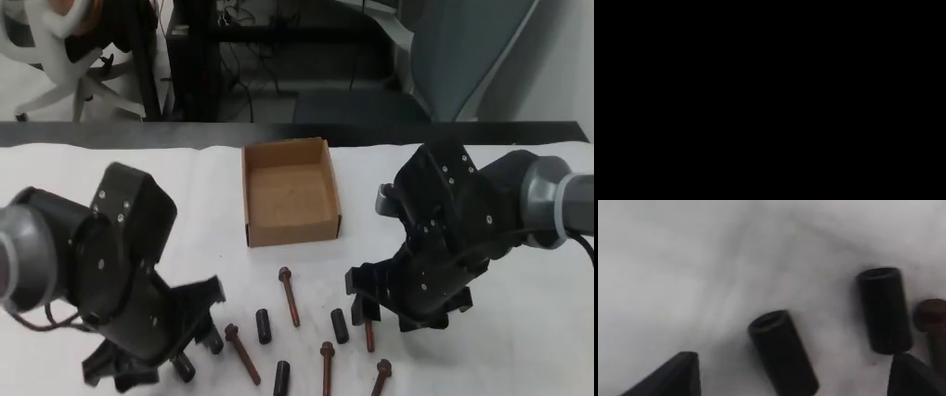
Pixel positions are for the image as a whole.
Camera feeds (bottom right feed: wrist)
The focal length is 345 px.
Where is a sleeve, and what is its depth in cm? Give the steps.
Location: (782, 356)
Endpoints: (763, 367), (805, 349)
Apparent span = sqrt((805 - 763)**2 + (367 - 349)**2) = 46 px
Actual span ~ 1.8 cm
Depth = focal length * actual span / apparent span = 345 * 1.8 / 46 = 13.5 cm
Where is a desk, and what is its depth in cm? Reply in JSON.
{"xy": [672, 216], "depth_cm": 12.7}
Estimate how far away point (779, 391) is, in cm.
13.5
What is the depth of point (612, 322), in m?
0.128
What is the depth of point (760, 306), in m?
0.141
